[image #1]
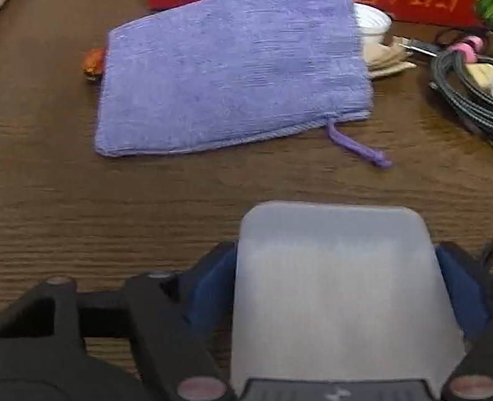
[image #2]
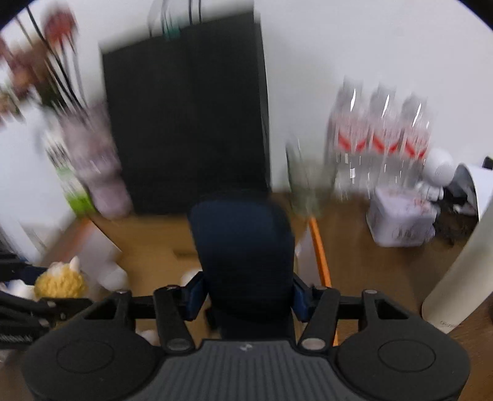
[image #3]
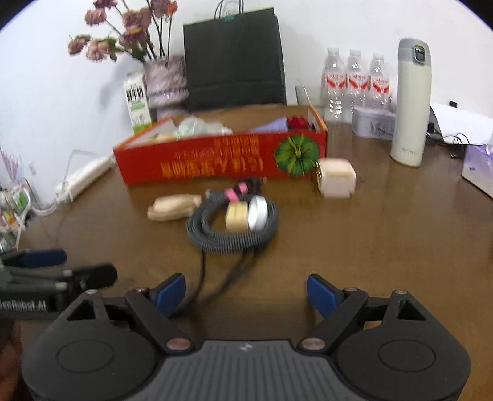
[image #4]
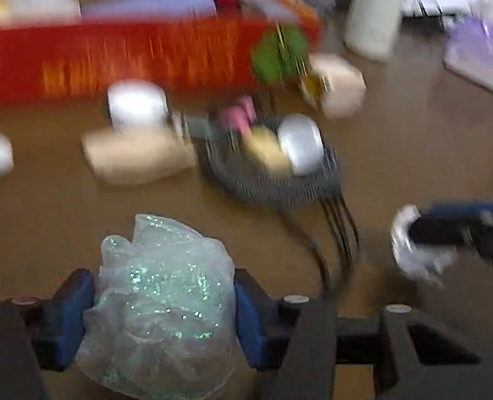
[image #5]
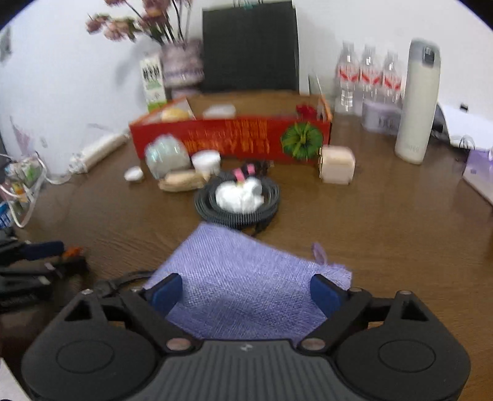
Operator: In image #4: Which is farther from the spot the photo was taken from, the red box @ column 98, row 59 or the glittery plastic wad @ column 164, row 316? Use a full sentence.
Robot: Measured from the camera, the farther of the red box @ column 98, row 59 and the glittery plastic wad @ column 164, row 316 is the red box.
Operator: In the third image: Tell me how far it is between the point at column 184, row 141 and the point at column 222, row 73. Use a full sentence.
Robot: The Euclidean distance from the point at column 184, row 141 to the point at column 222, row 73 measures 347 mm.
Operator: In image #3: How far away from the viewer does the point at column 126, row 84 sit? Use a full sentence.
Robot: In camera coordinates, the point at column 126, row 84 has a depth of 556 mm.
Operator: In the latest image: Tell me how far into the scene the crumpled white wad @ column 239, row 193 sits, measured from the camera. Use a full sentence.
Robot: The distance between the lens and the crumpled white wad @ column 239, row 193 is 220 mm.
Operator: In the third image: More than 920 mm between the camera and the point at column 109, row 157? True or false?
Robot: False
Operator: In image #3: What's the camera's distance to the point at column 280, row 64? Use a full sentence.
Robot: Seen from the camera, the point at column 280, row 64 lies at a depth of 466 mm.
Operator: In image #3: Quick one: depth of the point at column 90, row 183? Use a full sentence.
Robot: Relative to the camera, the point at column 90, row 183 sits at a depth of 398 mm.
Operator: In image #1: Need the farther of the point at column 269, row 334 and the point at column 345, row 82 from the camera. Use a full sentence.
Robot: Of the point at column 269, row 334 and the point at column 345, row 82, the camera is farther from the point at column 345, row 82.
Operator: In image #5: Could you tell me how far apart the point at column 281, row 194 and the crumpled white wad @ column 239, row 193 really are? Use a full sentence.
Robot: distance from the point at column 281, row 194 to the crumpled white wad @ column 239, row 193 is roughly 69 mm
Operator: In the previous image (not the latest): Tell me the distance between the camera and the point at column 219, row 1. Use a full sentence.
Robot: From the lens, the point at column 219, row 1 is about 460 mm away.
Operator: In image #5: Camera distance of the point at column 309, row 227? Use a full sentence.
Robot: From where the picture was taken, the point at column 309, row 227 is about 223 mm away.
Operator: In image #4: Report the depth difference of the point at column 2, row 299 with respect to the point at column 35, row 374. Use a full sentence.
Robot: The range offset of the point at column 2, row 299 beyond the point at column 35, row 374 is 123 mm.
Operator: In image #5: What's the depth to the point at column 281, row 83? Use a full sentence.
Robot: Seen from the camera, the point at column 281, row 83 lies at a depth of 518 mm.
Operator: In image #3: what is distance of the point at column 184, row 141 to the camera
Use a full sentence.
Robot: Along the camera's viewing axis, the point at column 184, row 141 is 294 mm out.
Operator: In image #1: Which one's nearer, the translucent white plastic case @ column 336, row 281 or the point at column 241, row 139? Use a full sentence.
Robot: In the depth comparison of the translucent white plastic case @ column 336, row 281 and the point at column 241, row 139, the closer one is the translucent white plastic case @ column 336, row 281.
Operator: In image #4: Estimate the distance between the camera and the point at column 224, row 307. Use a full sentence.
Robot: Looking through the camera, the point at column 224, row 307 is about 134 mm away.
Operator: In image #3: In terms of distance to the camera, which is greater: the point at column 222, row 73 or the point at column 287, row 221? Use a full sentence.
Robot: Of the point at column 222, row 73 and the point at column 287, row 221, the more distant from the viewpoint is the point at column 222, row 73.
